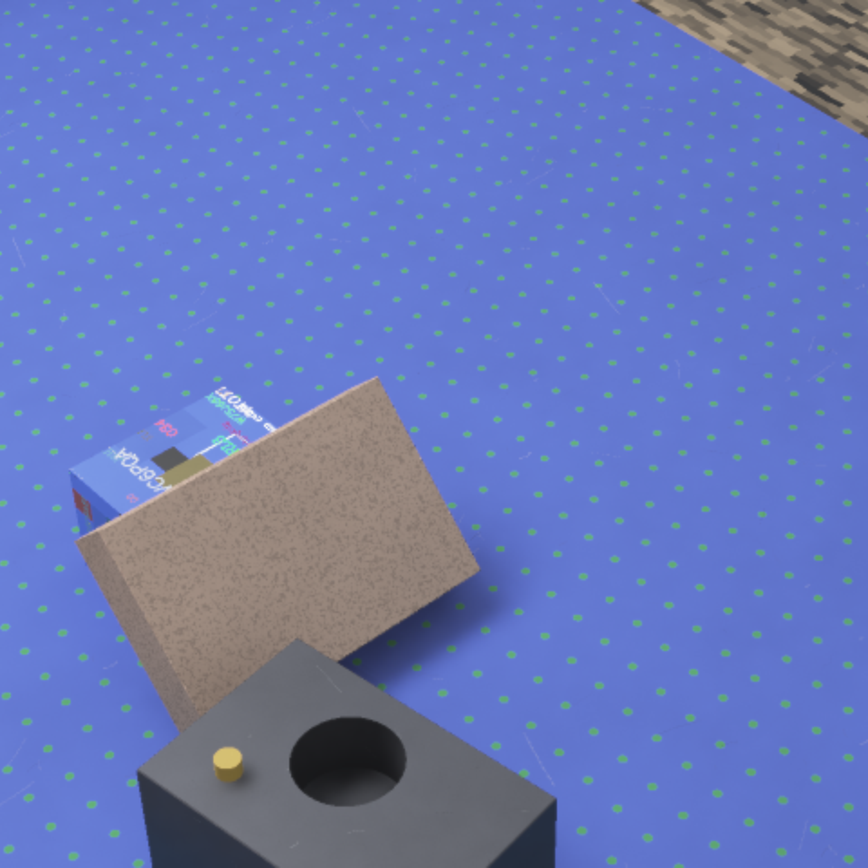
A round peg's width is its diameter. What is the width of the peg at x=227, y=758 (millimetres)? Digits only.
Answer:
9
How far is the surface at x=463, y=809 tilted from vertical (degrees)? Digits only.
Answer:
90
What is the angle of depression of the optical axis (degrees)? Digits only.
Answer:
40
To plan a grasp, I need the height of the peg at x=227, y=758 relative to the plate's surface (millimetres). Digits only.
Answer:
7
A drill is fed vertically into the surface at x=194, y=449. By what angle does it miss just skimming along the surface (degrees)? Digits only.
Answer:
90
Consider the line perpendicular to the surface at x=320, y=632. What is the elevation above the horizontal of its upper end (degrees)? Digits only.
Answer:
44
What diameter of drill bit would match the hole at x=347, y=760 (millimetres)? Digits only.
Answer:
40
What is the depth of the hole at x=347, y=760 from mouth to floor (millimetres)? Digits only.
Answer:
26
